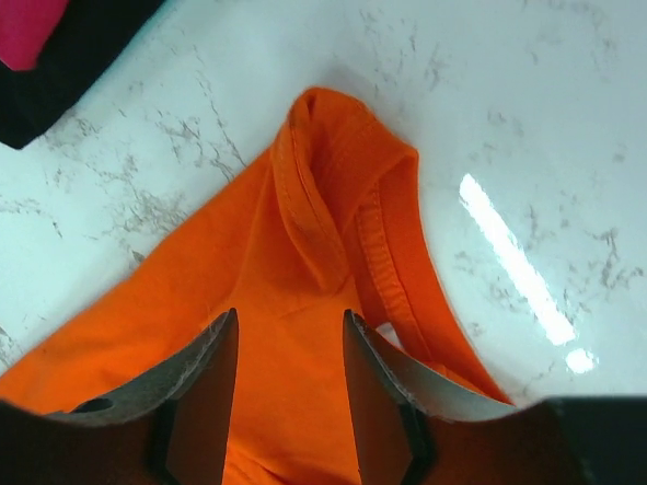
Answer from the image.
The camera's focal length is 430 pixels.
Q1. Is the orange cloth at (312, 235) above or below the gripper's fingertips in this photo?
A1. Above

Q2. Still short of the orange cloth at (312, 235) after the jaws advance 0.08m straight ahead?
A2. No

